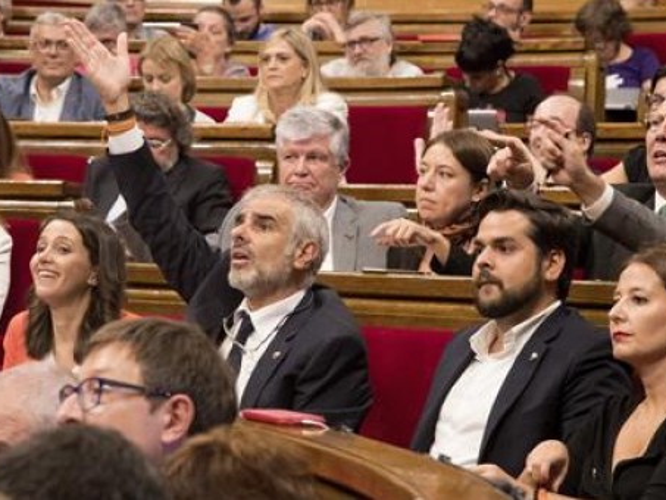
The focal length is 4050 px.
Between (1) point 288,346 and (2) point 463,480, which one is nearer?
(2) point 463,480

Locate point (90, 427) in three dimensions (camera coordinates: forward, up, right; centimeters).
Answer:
(193, -8, -12)

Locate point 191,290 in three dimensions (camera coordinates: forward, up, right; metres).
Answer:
(4.77, -0.05, -0.17)

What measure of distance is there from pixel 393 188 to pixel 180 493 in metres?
3.28

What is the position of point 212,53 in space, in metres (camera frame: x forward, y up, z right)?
(8.37, 0.41, -0.25)

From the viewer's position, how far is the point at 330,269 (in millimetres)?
5250

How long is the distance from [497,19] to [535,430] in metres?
4.68

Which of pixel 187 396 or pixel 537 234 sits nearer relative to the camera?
pixel 187 396

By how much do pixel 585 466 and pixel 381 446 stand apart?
607 millimetres

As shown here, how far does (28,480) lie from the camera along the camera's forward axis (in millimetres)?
1852

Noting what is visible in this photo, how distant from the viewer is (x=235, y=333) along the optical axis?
443 centimetres

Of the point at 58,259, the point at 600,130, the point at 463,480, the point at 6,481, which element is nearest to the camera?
the point at 6,481

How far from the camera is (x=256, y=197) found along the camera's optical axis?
14.7ft

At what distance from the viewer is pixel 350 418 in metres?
4.18

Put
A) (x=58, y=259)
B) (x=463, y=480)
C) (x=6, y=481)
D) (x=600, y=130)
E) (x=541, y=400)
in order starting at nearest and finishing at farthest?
(x=6, y=481) < (x=463, y=480) < (x=541, y=400) < (x=58, y=259) < (x=600, y=130)

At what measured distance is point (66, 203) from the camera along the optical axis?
5603mm

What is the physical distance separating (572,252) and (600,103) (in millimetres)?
3456

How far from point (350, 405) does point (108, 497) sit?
2380 mm

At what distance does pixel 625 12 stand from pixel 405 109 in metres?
1.50

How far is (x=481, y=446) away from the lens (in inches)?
158

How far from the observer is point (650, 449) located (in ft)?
11.9

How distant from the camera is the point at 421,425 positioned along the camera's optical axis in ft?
13.6
